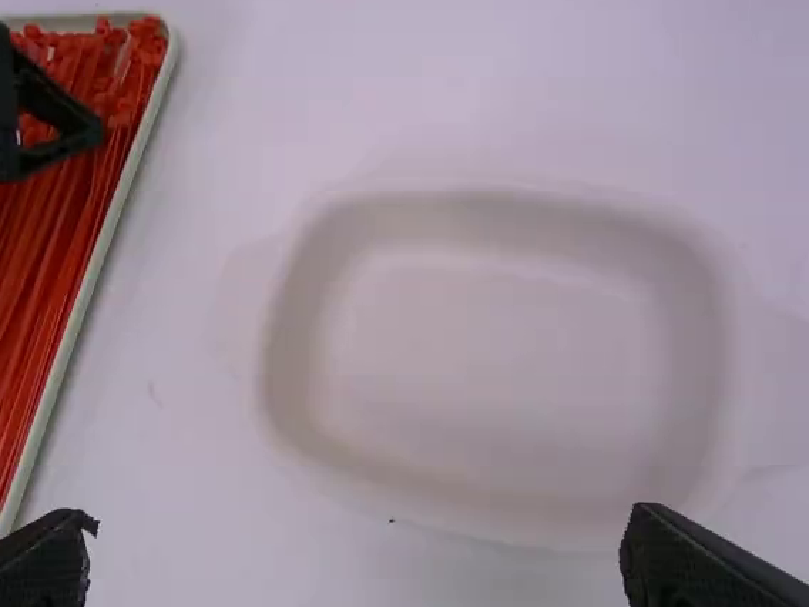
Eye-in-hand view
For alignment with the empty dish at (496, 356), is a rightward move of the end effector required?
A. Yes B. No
A
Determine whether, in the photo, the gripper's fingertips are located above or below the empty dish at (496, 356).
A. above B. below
B
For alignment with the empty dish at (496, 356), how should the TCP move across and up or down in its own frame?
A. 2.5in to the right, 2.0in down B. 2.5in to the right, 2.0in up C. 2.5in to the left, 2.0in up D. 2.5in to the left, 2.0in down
A
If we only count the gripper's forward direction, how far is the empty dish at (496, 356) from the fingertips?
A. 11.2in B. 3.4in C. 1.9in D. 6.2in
D
